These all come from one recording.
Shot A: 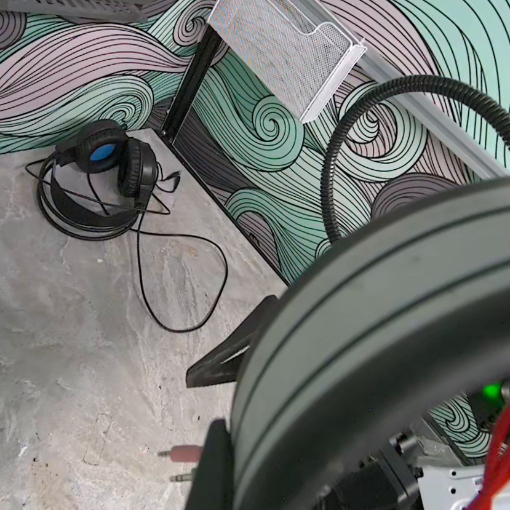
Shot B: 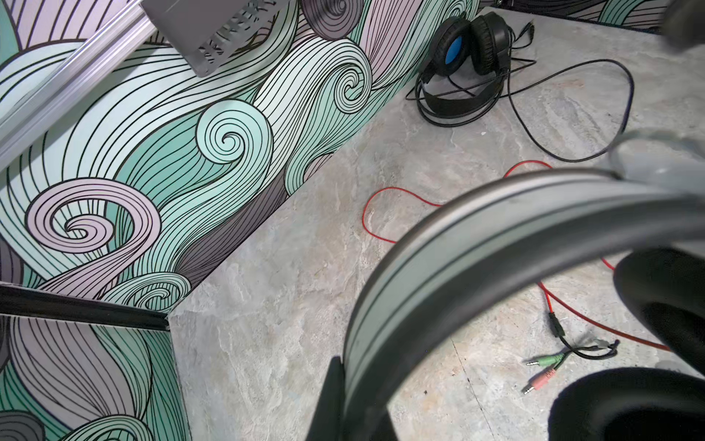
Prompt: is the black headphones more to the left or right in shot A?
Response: Left

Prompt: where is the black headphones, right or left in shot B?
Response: Right

